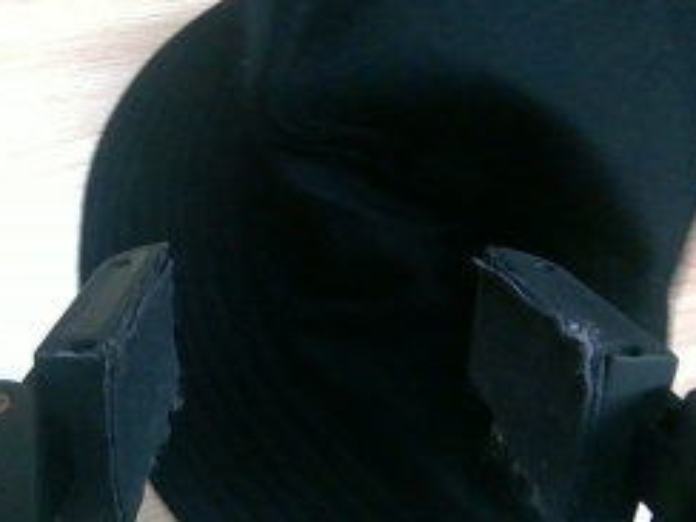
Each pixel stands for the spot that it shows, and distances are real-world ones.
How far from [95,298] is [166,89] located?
0.620ft

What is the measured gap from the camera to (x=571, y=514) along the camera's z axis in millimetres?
81

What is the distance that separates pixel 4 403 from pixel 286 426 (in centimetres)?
15.2

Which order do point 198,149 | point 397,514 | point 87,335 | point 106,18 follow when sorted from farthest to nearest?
point 106,18
point 198,149
point 397,514
point 87,335

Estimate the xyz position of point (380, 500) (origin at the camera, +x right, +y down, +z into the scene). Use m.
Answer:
(0.010, 0.079, 0.204)

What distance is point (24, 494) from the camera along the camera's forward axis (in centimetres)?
5.3

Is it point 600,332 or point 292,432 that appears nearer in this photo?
point 600,332

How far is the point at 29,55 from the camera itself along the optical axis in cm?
25.4

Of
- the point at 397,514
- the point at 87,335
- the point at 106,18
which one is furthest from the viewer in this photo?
the point at 106,18

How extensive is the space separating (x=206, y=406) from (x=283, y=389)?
0.028 m

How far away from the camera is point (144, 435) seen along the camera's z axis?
0.278 feet

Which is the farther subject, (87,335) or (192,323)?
(192,323)

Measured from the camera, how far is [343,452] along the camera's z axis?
0.681ft

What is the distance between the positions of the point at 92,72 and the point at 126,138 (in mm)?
43

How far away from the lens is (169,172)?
23.6 cm

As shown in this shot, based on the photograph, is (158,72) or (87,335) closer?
(87,335)

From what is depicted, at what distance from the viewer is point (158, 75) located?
10.10 inches

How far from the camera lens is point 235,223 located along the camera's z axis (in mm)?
229

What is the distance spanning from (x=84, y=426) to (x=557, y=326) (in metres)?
0.062

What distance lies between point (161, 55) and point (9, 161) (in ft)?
0.260

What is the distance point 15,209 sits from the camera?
227 millimetres

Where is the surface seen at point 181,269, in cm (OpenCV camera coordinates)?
(-6.2, 0.3, 22.4)

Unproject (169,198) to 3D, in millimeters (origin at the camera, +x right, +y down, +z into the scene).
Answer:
(-69, -24, 232)
